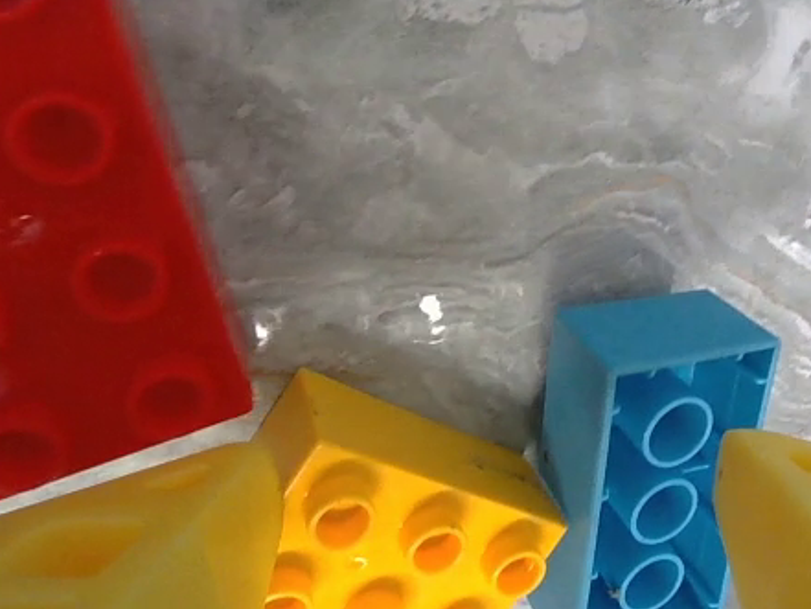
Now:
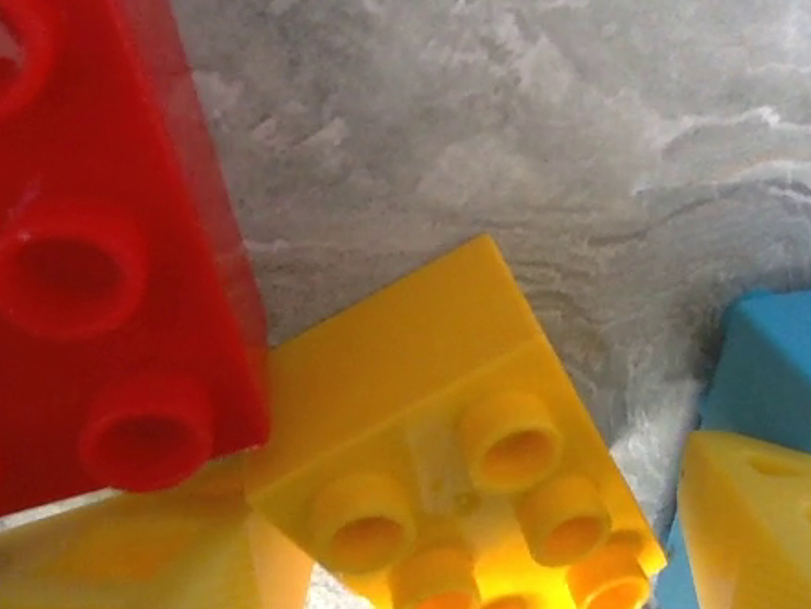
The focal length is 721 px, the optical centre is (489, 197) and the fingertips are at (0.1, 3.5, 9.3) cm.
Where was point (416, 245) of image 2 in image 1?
[354, 276]
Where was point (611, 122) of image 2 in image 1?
[485, 173]
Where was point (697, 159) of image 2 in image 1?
[557, 195]
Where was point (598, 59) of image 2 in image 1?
[469, 129]
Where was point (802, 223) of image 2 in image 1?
[651, 238]
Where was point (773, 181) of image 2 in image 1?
[619, 207]
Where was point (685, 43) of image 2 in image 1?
[529, 112]
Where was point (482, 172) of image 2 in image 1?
[396, 217]
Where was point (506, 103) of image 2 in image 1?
[407, 166]
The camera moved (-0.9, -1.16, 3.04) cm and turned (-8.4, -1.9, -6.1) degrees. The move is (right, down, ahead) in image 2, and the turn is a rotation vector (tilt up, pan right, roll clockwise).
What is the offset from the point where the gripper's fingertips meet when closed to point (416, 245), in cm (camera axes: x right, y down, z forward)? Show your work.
In image 1: (354, 276)
Lens distortion: small
Without the rotation = (354, 276) rotated by (8.4, 1.9, 6.1) degrees = (377, 157)
Disparity in y = 157 − 245 = -88 px
Pixels from centre = 157 − 197 = -40 px
Depth = (focal length × move down − pixels from centre × move ahead) ÷ disparity = (721 × (-1.16) − (-40) × 3.04) ÷ (-88) = (-836.36 − (-121.6)) ÷ (-88) = -714.76 ÷ (-88) = 8.1 cm
Right of the camera = (x − centre x) × depth ÷ focal length = (416 − 489) × 8.1 ÷ 721 = -0.8 cm
Down from the camera = (y − centre y) × depth ÷ focal length = (245 − 197) × 8.1 ÷ 721 = 0.5 cm
Offset = (right, down, depth) − fingertips = (-0.8, 0.5, 8.1) − (0.1, 3.5, 9.3) = (-0.9, -3.0, -1.2) cm
Between the fingers? no
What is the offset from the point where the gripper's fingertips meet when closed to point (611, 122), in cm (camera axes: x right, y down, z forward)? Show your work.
In image 1: (485, 173)
Lens distortion: small
Without the rotation = (485, 173) rotated by (8.4, 1.9, 6.1) degrees = (517, 67)
Disparity in x = 517 − 611 = -94 px
Pixels from centre = 517 − 489 = 28 px
Depth = (focal length × move right − pixels from centre × move ahead) ÷ disparity = (721 × (-0.9) − 28 × 3.04) ÷ (-94) = (-648.9 − 85.12) ÷ (-94) = -734.02 ÷ (-94) = 7.8 cm
Right of the camera = (x − centre x) × depth ÷ focal length = (611 − 489) × 7.8 ÷ 721 = 1.3 cm
Down from the camera = (y − centre y) × depth ÷ focal length = (122 − 197) × 7.8 ÷ 721 = -0.8 cm
Offset = (right, down, depth) − fingertips = (1.3, -0.8, 7.8) − (0.1, 3.5, 9.3) = (1.2, -4.3, -1.5) cm
Between the fingers? no
